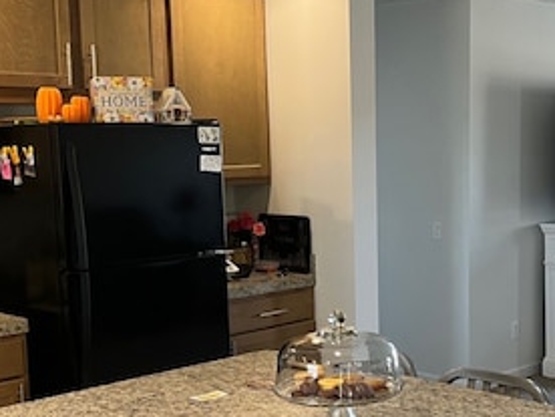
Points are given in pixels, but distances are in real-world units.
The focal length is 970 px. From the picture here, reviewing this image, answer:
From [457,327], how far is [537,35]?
1937mm

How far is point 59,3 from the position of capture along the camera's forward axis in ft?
13.3

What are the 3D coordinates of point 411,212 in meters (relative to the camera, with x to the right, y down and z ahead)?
(0.85, 0.03, 6.10)

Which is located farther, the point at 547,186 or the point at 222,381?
the point at 547,186

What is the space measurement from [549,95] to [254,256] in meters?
2.56

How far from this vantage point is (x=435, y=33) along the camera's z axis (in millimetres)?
5859

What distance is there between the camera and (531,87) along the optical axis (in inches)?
240

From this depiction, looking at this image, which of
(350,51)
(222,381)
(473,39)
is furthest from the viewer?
(473,39)

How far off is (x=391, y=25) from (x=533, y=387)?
13.4ft

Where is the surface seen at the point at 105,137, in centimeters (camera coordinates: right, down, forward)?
(-63, -26, 369)

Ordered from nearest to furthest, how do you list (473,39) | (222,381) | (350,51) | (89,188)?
(222,381), (89,188), (350,51), (473,39)

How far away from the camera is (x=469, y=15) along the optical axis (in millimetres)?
5665

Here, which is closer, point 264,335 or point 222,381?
point 222,381

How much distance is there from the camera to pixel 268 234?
15.8ft

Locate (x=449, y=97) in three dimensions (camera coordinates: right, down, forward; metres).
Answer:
(1.04, -0.67, 5.82)

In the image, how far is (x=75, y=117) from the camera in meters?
3.89

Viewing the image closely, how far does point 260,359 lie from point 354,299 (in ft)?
5.56

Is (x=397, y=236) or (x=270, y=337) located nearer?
(x=270, y=337)

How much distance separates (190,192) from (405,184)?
97.1 inches

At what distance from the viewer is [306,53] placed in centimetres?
456

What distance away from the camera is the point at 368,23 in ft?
14.6

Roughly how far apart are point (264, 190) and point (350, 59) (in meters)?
0.84

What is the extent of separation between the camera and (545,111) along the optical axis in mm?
6180
